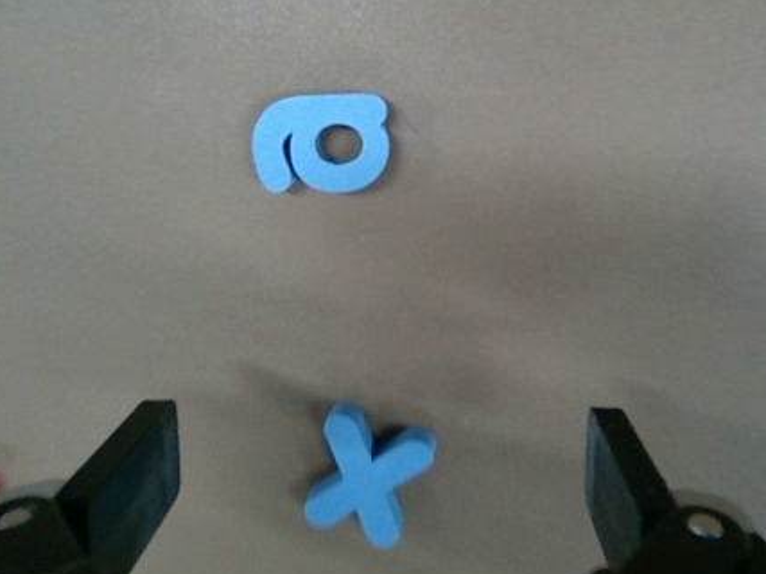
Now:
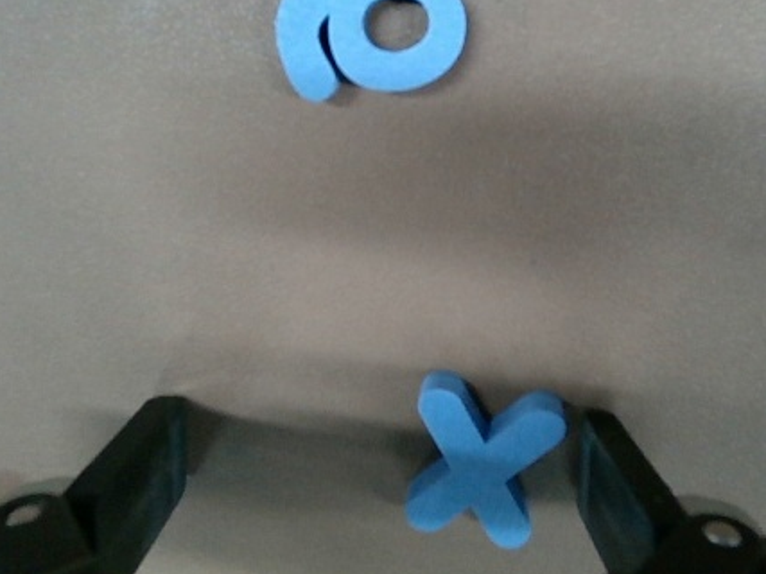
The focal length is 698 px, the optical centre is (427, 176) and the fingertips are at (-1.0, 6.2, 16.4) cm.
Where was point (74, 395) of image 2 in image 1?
[61, 385]
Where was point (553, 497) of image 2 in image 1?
[421, 511]
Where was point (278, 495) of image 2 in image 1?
[210, 483]
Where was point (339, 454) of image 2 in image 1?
[261, 457]
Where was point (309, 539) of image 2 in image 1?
[228, 522]
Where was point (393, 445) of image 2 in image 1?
[302, 452]
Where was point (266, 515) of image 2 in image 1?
[197, 498]
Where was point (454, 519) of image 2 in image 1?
[342, 519]
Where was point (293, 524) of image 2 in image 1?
[218, 509]
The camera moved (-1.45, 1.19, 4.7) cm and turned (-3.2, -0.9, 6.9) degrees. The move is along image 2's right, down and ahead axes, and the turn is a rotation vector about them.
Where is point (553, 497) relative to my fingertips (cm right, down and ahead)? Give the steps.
Match in image 1: (421, 511)
Lens distortion: small
Without the rotation = (421, 511) rotated by (3.2, 0.9, -6.9) degrees = (469, 462)
Disparity in x = 469 - 553 = -84 px
Pixels from centre = 469 - 427 = 42 px
Depth = (focal length · move right - pixels from centre · move ahead) / disparity = (698 · (-1.45) - 42 · 4.7) / (-84) = (-1012.1 - 197.4) / (-84) = -1209.5 / (-84) = 14.4 cm
Right of the camera = (x - centre x) · depth / focal length = (553 - 427) · 14.4 / 698 = 2.6 cm
Down from the camera = (y - centre y) · depth / focal length = (497 - 176) · 14.4 / 698 = 6.6 cm
Offset = (right, down, depth) - fingertips = (2.6, 6.6, 14.4) - (-1.0, 6.2, 16.4) = (3.6, 0.4, -2.0) cm
Is that point where the fingertips would close? maybe
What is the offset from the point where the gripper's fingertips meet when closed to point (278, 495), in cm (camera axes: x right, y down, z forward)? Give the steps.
Match in image 1: (210, 483)
Lens distortion: small
Without the rotation = (210, 483) rotated by (3.2, 0.9, -6.9) degrees = (262, 459)
Disparity in y = 459 - 495 = -36 px
Pixels from centre = 459 - 176 = 283 px
Depth = (focal length · move down - pixels from centre · move ahead) / disparity = (698 · 1.19 - 283 · 4.7) / (-36) = (830.62 - 1330.1) / (-36) = -499.48 / (-36) = 13.9 cm
Right of the camera = (x - centre x) · depth / focal length = (278 - 427) · 13.9 / 698 = -3.0 cm
Down from the camera = (y - centre y) · depth / focal length = (495 - 176) · 13.9 / 698 = 6.4 cm
Offset = (right, down, depth) - fingertips = (-3.0, 6.4, 13.9) - (-1.0, 6.2, 16.4) = (-2.0, 0.2, -2.5) cm
Is that point where the fingertips would close? maybe
